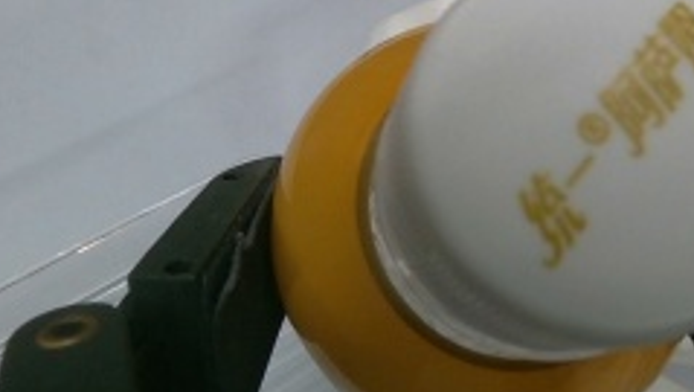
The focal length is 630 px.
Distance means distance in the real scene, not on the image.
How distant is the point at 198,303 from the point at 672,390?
309 mm

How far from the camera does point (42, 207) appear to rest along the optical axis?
0.303 meters

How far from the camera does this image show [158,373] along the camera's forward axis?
0.074 meters

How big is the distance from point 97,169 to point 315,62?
11.5 cm

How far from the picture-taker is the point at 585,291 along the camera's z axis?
0.045m

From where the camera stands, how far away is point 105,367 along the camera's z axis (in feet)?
0.212

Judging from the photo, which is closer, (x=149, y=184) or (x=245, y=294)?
(x=245, y=294)

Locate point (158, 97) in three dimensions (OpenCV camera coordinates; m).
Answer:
(-0.090, -0.048, 0.314)

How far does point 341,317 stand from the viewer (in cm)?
8.0

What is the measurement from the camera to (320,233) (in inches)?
3.20

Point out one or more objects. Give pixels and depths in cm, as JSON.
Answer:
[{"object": "white cap", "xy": [588, 172], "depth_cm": 4.5}]

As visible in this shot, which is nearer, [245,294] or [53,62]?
[245,294]

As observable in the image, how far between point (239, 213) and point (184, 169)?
0.233 metres

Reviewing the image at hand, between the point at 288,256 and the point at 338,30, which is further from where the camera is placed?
the point at 338,30

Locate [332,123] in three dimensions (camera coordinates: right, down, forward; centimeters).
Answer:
(-0.2, -1.0, 8.4)

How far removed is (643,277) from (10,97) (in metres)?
0.322

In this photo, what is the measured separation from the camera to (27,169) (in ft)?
0.999

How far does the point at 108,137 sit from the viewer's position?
309mm
